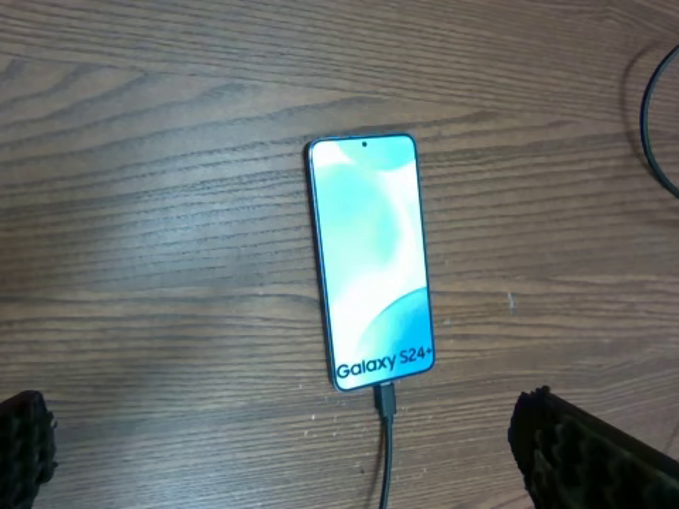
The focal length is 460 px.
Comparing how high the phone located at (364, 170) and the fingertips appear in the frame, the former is higher.
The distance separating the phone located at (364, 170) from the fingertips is 213 mm.
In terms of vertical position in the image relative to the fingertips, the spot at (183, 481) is further down.
